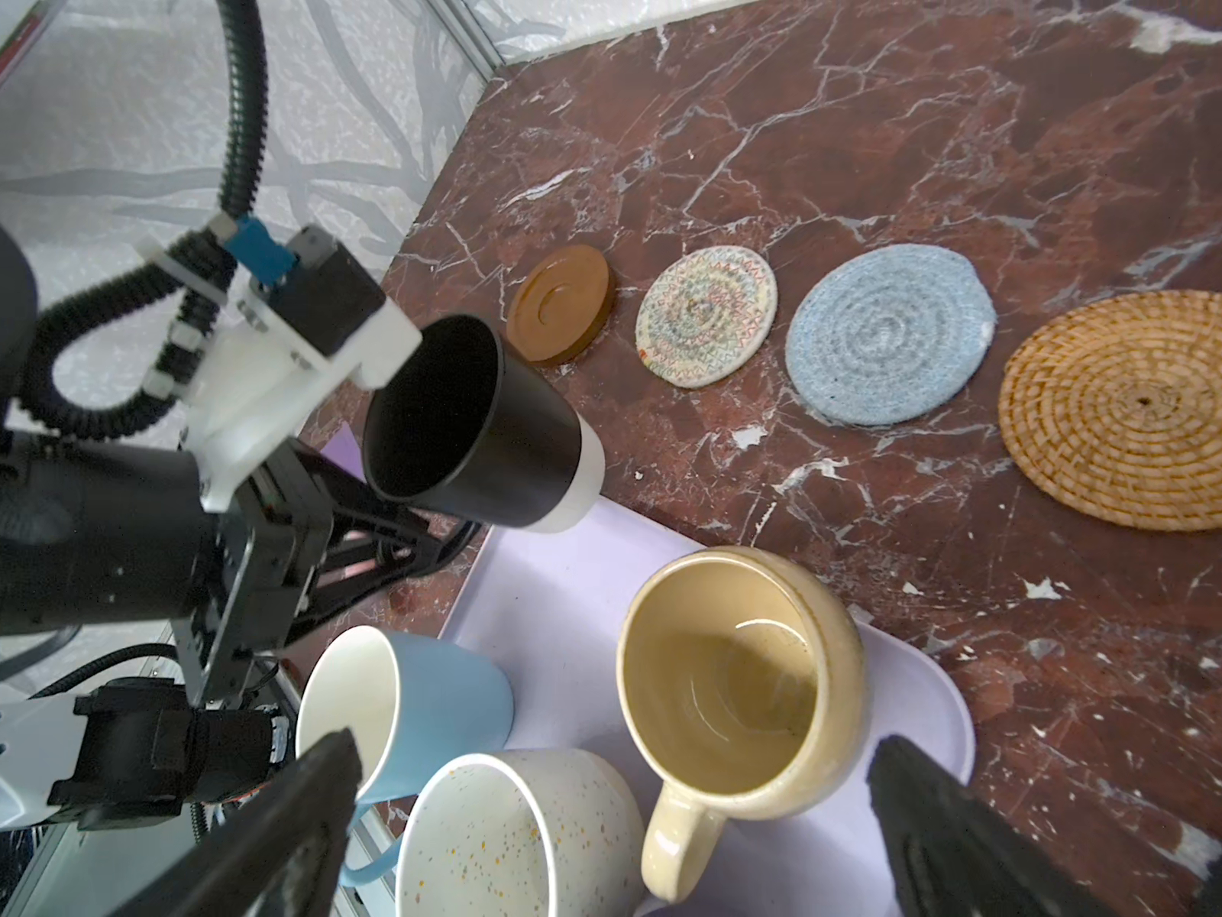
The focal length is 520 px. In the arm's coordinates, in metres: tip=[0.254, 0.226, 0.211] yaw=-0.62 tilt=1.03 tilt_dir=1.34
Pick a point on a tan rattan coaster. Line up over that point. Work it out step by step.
Tan rattan coaster: at (1174, 409)
Going straight down, the gripper lands at: (822, 739)
Gap right in the picture ≈ 0.166 m
Gap up in the picture ≈ 0.119 m
Picture right, in the arm's axes = (cos(yaw), sin(yaw)) = (cos(-0.62), sin(-0.62)) = (0.814, -0.581)
Picture up, in the arm's axes = (-sin(yaw), cos(yaw)) = (0.581, 0.814)
Move = gap right * picture right + gap up * picture up = 0.166 * (0.814, -0.581) + 0.119 * (0.581, 0.814) = (0.204, 0.000) m
Goal = tip + move = (0.254, 0.226) + (0.204, 0.000) = (0.458, 0.226) m
Length of the move = sqrt(0.204^2 + 0.000^2) = 0.204 m
Lined up already (within 0.02 m)? 0.204 >= 0.02, so no
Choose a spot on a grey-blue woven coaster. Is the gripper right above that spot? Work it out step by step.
Grey-blue woven coaster: at (891, 333)
Going straight down, the gripper lands at: (822, 739)
Gap right in the picture ≈ 0.074 m
Gap up in the picture ≈ 0.193 m
Picture right, in the arm's axes = (cos(yaw), sin(yaw)) = (cos(-0.62), sin(-0.62)) = (0.814, -0.581)
Picture up, in the arm's axes = (-sin(yaw), cos(yaw)) = (0.581, 0.814)
Move = gap right * picture right + gap up * picture up = 0.074 * (0.814, -0.581) + 0.193 * (0.581, 0.814) = (0.172, 0.114) m
Goal = tip + move = (0.254, 0.226) + (0.172, 0.114) = (0.426, 0.340) m
Length of the move = sqrt(0.172^2 + 0.114^2) = 0.206 m
Lined up (within 0.02 m)? 0.206 >= 0.02, so no
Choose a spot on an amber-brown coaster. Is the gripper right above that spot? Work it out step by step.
Amber-brown coaster: at (561, 304)
Going straight down, the gripper lands at: (822, 739)
Gap right in the picture ≈ -0.157 m
Gap up in the picture ≈ 0.317 m
Picture right, in the arm's axes = (cos(yaw), sin(yaw)) = (cos(-0.62), sin(-0.62)) = (0.814, -0.581)
Picture up, in the arm's axes = (-sin(yaw), cos(yaw)) = (0.581, 0.814)
Move = gap right * picture right + gap up * picture up = -0.157 * (0.814, -0.581) + 0.317 * (0.581, 0.814) = (0.056, 0.349) m
Goal = tip + move = (0.254, 0.226) + (0.056, 0.349) = (0.310, 0.575) m
Length of the move = sqrt(0.056^2 + 0.349^2) = 0.353 m
Lined up (within 0.02 m)? 0.353 >= 0.02, so no
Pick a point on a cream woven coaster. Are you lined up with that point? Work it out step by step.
Cream woven coaster: at (706, 315)
Going straight down, the gripper lands at: (822, 739)
Gap right in the picture ≈ -0.031 m
Gap up in the picture ≈ 0.251 m
Picture right, in the arm's axes = (cos(yaw), sin(yaw)) = (cos(-0.62), sin(-0.62)) = (0.814, -0.581)
Picture up, in the arm's axes = (-sin(yaw), cos(yaw)) = (0.581, 0.814)
Move = gap right * picture right + gap up * picture up = -0.031 * (0.814, -0.581) + 0.251 * (0.581, 0.814) = (0.121, 0.222) m
Goal = tip + move = (0.254, 0.226) + (0.121, 0.222) = (0.375, 0.448) m
Length of the move = sqrt(0.121^2 + 0.222^2) = 0.253 m
Lined up (within 0.02 m)? 0.253 >= 0.02, so no
